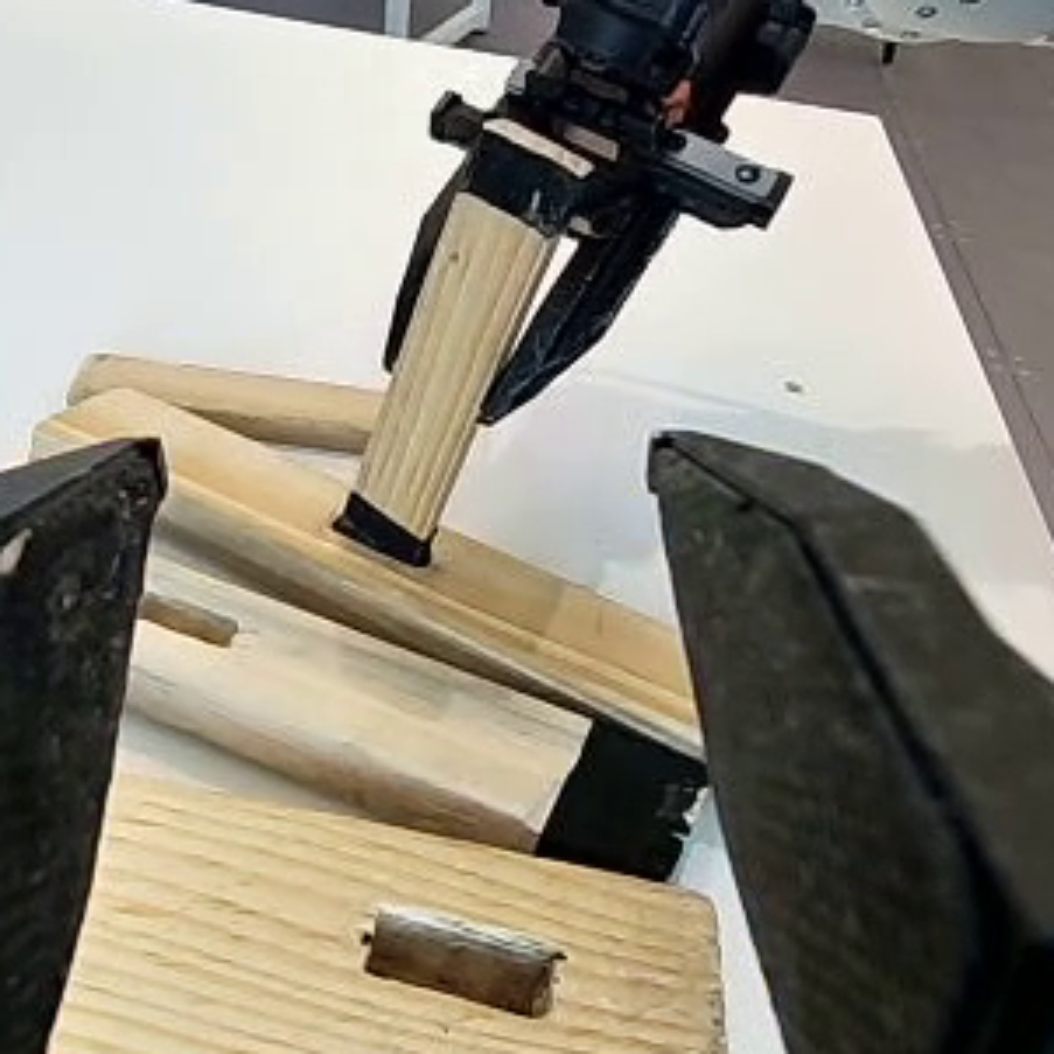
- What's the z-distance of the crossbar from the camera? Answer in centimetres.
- 26.4cm
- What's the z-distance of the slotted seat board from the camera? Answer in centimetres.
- 19.2cm
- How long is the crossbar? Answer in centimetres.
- 8.7cm
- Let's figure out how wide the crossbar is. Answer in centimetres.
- 2.5cm
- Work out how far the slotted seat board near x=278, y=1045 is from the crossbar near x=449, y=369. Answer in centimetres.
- 14.8cm
